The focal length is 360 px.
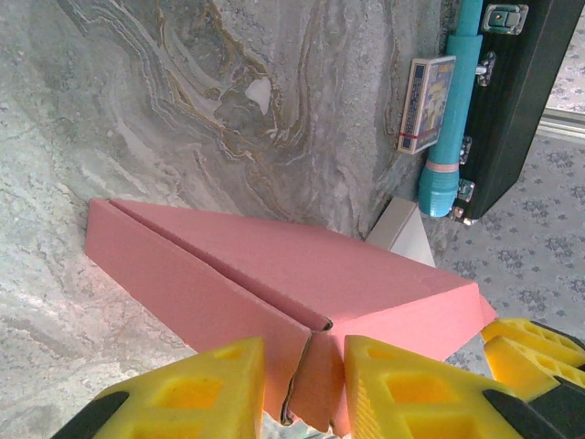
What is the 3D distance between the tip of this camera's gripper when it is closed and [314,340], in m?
0.005

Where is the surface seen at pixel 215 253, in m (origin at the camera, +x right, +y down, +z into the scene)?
(-0.029, 0.012, 0.129)

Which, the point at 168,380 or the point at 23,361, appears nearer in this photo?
the point at 168,380

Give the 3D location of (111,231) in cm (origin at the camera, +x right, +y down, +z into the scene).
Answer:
(-8.1, 0.5, 15.5)

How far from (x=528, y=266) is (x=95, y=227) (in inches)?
29.42

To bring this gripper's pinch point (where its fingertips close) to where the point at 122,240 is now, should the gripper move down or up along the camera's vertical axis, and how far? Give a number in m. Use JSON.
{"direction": "up", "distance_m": 0.026}

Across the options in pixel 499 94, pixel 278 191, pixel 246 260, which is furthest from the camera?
pixel 499 94

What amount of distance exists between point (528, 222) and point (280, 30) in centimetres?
69.2

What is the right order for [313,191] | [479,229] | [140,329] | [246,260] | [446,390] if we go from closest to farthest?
[446,390], [246,260], [140,329], [313,191], [479,229]

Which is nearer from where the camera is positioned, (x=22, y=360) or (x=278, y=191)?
(x=22, y=360)

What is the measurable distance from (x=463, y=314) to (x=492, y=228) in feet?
2.004

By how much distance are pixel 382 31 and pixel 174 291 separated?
252 mm

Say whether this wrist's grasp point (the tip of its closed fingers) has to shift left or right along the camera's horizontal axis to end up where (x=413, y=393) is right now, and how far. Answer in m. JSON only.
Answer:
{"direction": "right", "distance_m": 0.022}

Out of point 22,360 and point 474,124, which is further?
point 474,124

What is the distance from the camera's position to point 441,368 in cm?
7.0

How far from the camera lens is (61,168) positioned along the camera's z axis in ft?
0.488

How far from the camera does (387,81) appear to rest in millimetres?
309

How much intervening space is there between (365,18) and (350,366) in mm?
253

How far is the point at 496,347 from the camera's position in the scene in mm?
226

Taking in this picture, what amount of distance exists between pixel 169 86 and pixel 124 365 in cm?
16.2

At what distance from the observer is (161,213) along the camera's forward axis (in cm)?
17.2

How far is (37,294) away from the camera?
16.0 cm

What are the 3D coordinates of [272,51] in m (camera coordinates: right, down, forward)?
(-0.014, -0.098, 0.207)

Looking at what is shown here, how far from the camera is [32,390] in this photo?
0.577ft

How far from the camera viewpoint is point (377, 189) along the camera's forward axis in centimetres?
37.4

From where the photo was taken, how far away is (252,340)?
8.5 centimetres

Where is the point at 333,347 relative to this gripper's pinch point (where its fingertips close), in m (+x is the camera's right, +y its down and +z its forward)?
(0.008, -0.002, 0.001)
